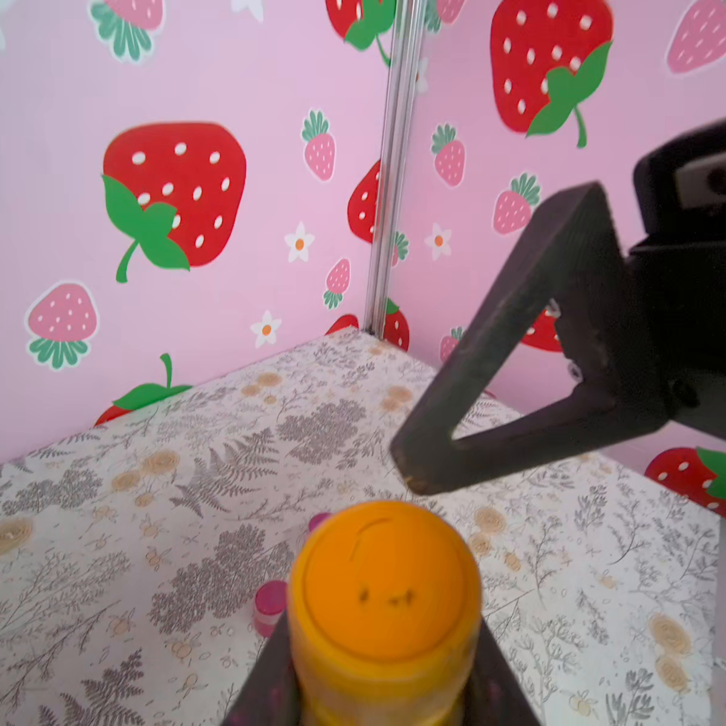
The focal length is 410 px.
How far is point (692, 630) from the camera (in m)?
0.411
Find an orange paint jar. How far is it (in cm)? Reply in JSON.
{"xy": [384, 689], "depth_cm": 5.8}
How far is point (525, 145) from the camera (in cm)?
59.9
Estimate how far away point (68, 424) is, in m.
0.515
